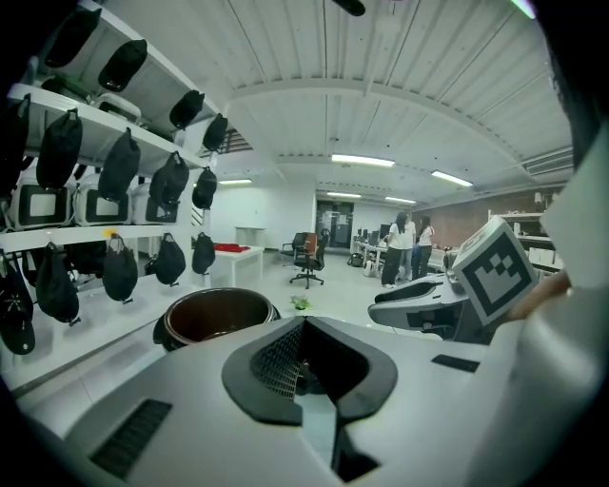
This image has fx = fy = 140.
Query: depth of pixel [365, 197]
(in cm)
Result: roughly 462 centimeters
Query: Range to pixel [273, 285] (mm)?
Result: roughly 2596 millimeters
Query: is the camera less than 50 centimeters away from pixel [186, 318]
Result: yep
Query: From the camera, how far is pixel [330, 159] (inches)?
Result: roughly 124 inches
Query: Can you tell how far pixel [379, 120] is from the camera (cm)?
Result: roughly 168 centimeters
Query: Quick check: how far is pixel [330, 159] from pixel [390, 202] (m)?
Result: roughly 2.97 meters
